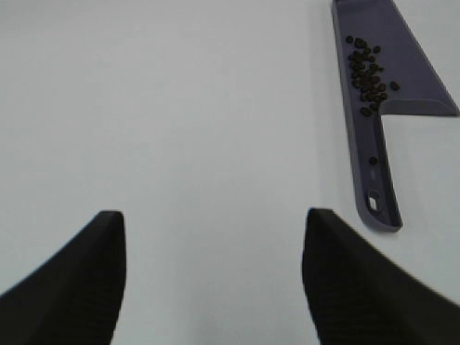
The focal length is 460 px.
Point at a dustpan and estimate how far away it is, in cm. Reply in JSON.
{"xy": [381, 49], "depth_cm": 54.5}
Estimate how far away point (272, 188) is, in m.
0.43
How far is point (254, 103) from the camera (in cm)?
49.6
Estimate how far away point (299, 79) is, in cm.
51.9
